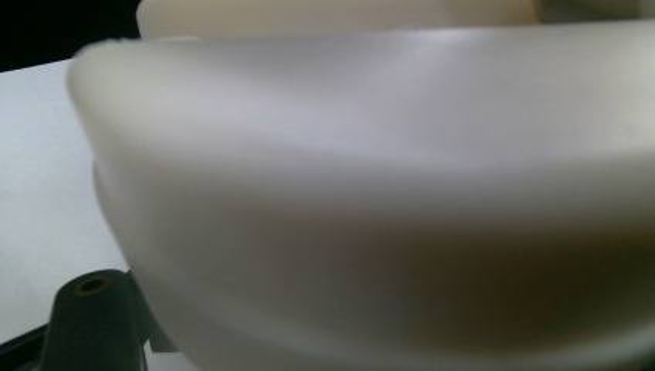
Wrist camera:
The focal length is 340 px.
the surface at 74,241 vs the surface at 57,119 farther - the surface at 57,119
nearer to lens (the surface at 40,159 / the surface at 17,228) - the surface at 17,228
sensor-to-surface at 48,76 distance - 31.1 centimeters
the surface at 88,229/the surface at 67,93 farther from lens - the surface at 67,93
